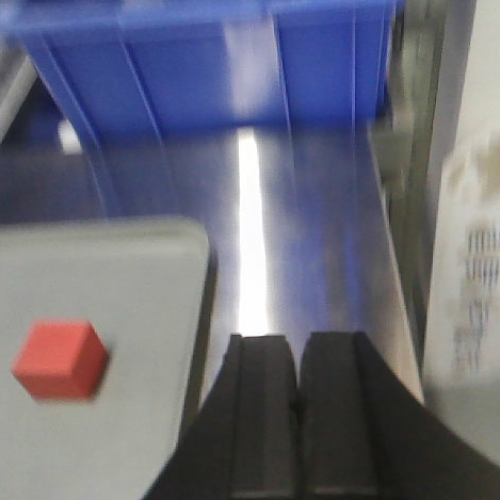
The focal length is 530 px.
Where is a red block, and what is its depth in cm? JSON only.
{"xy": [61, 360], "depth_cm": 30.5}
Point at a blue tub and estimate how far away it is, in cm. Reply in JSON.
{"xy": [161, 63], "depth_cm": 47.3}
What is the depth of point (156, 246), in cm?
42.0
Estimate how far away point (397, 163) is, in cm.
58.3
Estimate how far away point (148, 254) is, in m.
0.418
